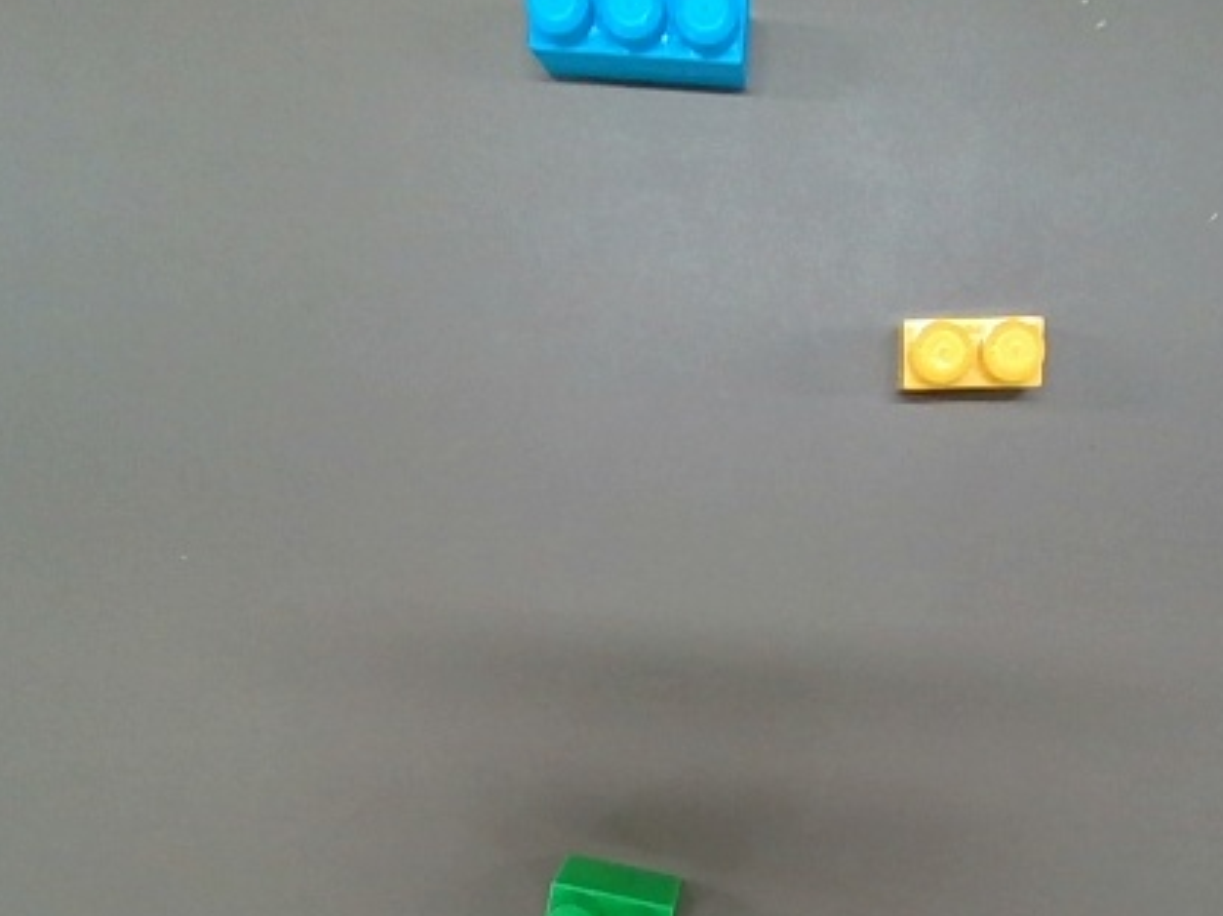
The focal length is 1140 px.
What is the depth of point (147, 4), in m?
0.524
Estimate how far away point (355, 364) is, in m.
0.554
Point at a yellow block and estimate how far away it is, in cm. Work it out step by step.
Pixel: (952, 352)
Edge pixels: (902, 354), (1043, 354)
Size in the image = 1043 - 902 = 141 px
Actual size ≈ 6.1 cm
Distance from the camera = focal length * actual size / size in the image = 1140 * 6.1 / 141 = 49.3 cm
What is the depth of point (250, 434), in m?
0.562
